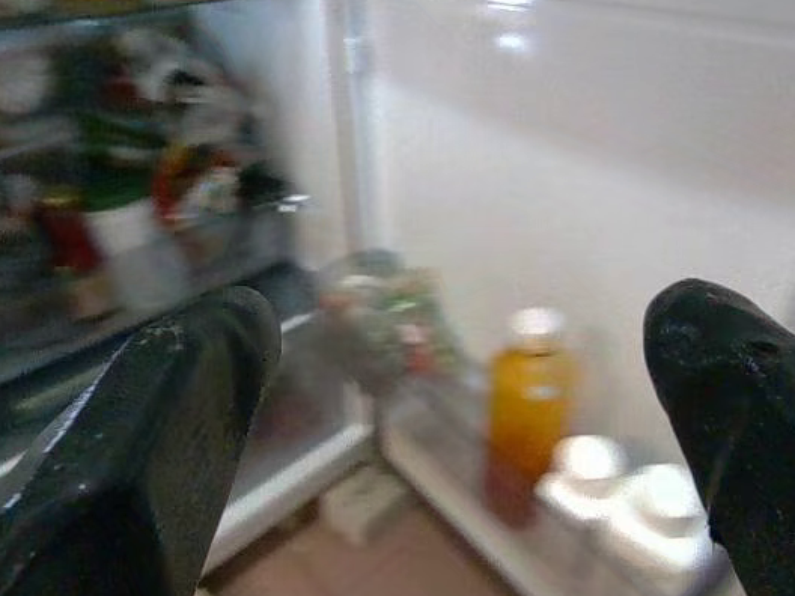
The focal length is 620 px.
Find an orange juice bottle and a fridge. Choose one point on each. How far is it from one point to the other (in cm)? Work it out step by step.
Orange juice bottle: pixel (533, 374), depth: about 39.4 cm
Fridge: pixel (464, 113), depth: about 49.4 cm
Gap across the image: about 19.9 cm
Depth gap = 49.4 - 39.4 = 10.0 cm
Distance = sqrt(gap across the image^2 + depth gap^2) = sqrt(19.9^2 + 10.0^2) = 22.3 cm
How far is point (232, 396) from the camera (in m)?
0.08
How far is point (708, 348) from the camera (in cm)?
8.4
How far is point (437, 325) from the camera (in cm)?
62.0
